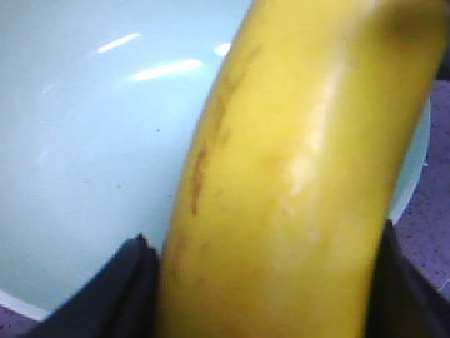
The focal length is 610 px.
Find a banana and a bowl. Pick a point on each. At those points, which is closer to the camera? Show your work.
Banana: pixel (319, 93), depth ~ 9.6 cm
Bowl: pixel (50, 49), depth ~ 29.1 cm
Comparison: 9.6 < 29.1
Closer to the camera: banana
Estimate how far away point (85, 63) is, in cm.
30.1
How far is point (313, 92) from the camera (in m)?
0.10
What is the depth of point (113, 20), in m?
0.30
